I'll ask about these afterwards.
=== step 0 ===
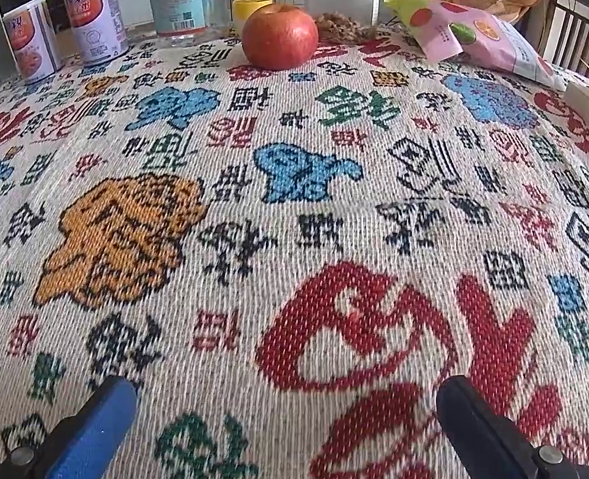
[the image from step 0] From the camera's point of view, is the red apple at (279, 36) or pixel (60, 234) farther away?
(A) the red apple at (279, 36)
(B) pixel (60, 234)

A

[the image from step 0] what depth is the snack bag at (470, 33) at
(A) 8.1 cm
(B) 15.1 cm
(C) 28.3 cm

C

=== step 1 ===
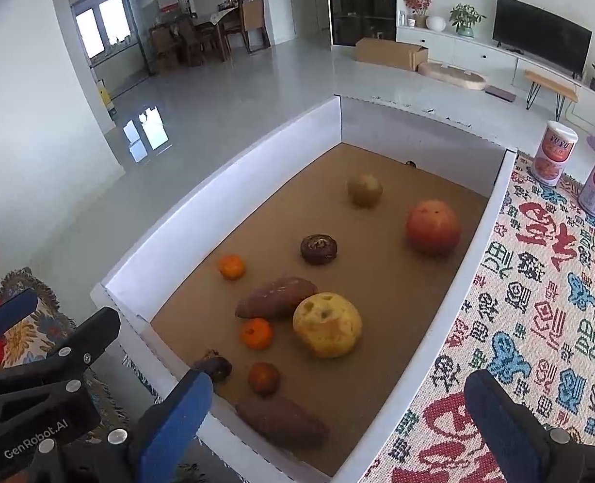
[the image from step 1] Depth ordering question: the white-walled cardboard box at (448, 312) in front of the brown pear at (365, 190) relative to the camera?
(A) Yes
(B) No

A

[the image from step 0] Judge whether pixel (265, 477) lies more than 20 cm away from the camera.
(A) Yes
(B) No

B

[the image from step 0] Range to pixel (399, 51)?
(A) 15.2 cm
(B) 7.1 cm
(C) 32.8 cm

C

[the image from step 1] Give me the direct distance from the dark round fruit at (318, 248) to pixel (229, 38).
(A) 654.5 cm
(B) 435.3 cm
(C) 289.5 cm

B

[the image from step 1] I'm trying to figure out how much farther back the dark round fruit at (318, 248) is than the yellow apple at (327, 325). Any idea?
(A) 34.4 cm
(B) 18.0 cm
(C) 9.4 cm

C

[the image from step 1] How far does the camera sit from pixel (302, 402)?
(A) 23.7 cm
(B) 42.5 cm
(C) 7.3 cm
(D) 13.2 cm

A

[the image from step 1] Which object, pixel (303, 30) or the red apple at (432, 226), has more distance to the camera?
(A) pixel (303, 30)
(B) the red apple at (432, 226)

A

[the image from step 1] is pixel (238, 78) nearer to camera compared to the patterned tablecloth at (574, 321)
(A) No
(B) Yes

A

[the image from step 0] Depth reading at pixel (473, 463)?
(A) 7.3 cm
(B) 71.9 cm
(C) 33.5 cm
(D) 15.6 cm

A

